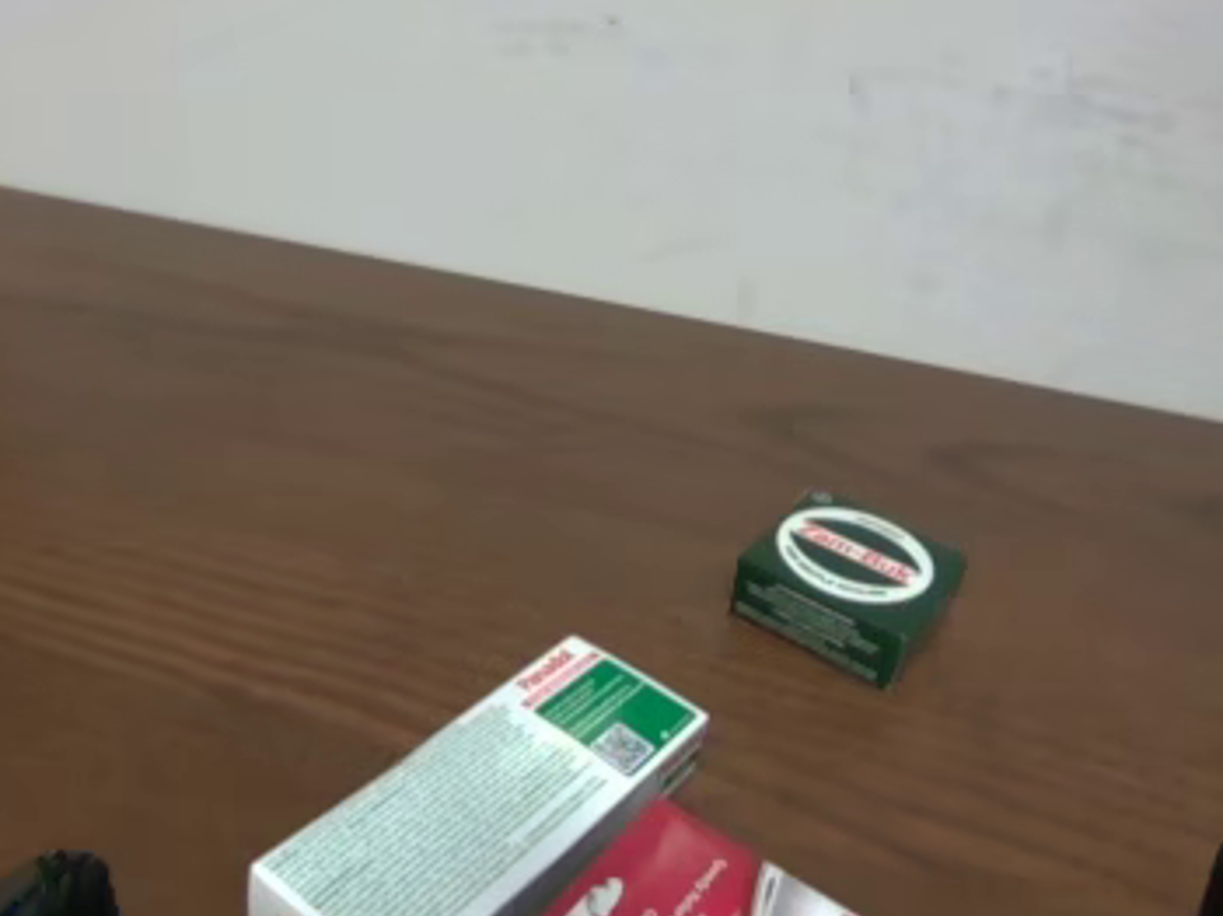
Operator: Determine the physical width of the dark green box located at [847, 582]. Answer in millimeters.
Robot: 64 millimeters
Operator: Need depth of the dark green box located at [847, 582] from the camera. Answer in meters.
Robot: 0.385 meters
